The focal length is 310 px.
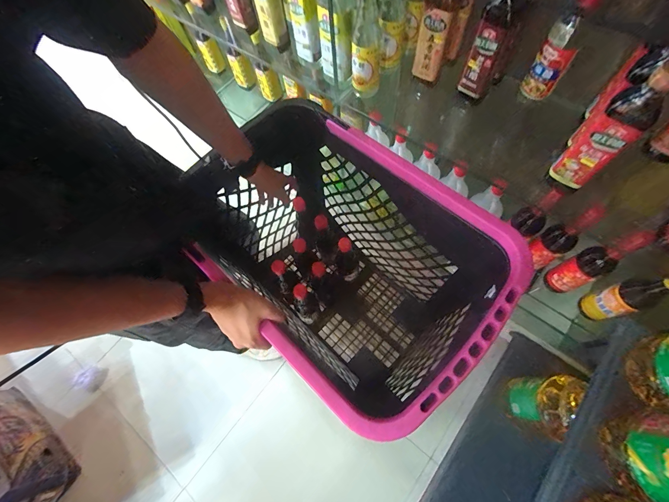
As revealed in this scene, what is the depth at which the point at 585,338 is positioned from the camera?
84.1 centimetres

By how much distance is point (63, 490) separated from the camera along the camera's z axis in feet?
3.513

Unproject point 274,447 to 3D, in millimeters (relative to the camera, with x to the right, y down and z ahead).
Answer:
(-232, 767, 1224)

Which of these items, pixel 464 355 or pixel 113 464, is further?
pixel 113 464

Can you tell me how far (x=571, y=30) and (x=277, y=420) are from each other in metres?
1.464

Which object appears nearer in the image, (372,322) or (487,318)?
(487,318)

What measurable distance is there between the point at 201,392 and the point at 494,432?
1.086m

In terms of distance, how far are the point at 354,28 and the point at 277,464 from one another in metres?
1.402

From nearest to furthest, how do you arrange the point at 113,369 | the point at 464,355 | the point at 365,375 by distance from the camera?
1. the point at 464,355
2. the point at 365,375
3. the point at 113,369

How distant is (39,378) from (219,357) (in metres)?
0.664

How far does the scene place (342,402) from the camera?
40.9 cm

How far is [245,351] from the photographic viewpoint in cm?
118.8

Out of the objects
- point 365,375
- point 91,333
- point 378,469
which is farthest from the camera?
point 378,469

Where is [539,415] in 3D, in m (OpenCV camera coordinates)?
(0.512, 0.411, 0.783)

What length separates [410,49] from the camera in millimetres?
780

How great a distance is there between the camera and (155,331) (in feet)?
1.911

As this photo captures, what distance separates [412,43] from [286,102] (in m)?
0.360

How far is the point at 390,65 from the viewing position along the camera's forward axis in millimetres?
732

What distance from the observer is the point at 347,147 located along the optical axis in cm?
62.6

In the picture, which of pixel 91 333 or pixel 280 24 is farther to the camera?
pixel 280 24

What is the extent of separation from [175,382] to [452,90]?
1.412 metres

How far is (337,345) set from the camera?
87.3cm

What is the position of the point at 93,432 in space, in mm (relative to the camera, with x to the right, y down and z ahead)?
(-1107, 832, 1440)
